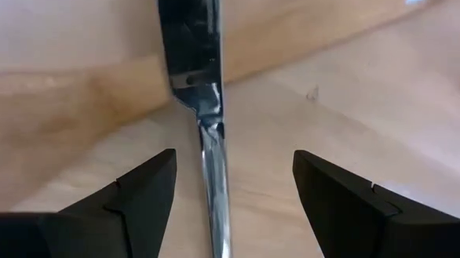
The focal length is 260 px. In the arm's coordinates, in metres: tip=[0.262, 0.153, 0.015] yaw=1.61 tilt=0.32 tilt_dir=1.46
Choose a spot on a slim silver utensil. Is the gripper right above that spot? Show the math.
Slim silver utensil: pixel (210, 141)
Going straight down, the gripper lands at: (221, 146)
Error right in the image ~ -0.005 m
Error up in the image ~ 0.003 m
Image right, in the arm's axes = (cos(yaw), sin(yaw)) = (cos(1.61), sin(1.61)) = (-0.039, 0.999)
Image up, in the arm's axes = (-sin(yaw), cos(yaw)) = (-0.999, -0.039)
Move = error right * image right + error up * image up = -0.005 * (-0.039, 0.999) + 0.003 * (-0.999, -0.039) = (-0.003, -0.005) m
New position = tip + move = (0.262, 0.153) + (-0.003, -0.005) = (0.259, 0.148) m
Length of the move = sqrt((-0.003)**2 + (-0.005)**2) = 0.006 m
Lined up (within 0.02 m)? 0.006 < 0.02, so yes
